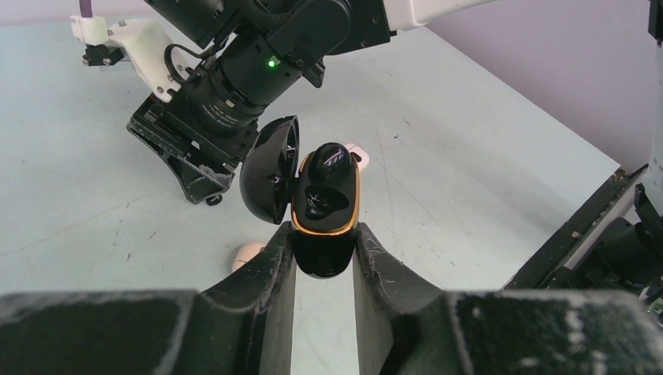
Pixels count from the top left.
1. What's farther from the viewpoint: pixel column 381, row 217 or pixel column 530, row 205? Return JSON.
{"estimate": "pixel column 530, row 205"}
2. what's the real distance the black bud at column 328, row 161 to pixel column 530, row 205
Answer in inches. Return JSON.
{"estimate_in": 18.9}
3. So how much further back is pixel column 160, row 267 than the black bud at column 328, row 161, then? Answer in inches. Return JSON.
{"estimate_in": 8.1}
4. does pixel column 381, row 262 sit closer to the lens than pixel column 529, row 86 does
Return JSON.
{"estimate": true}
